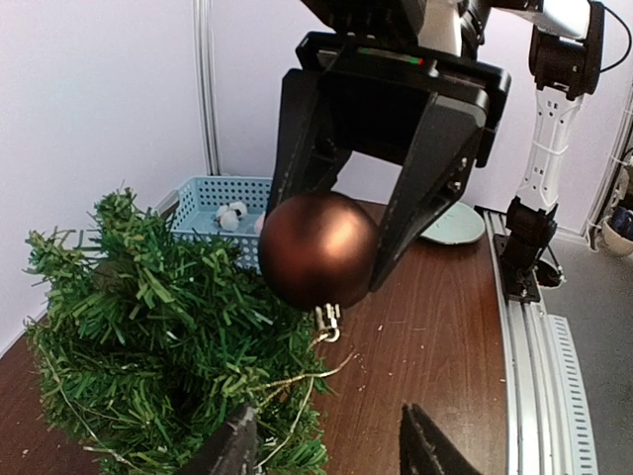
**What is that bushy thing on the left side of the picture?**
It's an artificial evergreen, like a small Christmas tree.

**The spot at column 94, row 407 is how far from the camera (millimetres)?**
135 millimeters.

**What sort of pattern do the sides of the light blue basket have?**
They are covered in rows of small holes.

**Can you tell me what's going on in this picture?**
A black robotic gripper holds a shiny ornament by an artificial evergreen on a brown wooden table, with a basket and another robot arm behind.

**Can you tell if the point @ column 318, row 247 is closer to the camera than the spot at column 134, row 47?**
Yes.

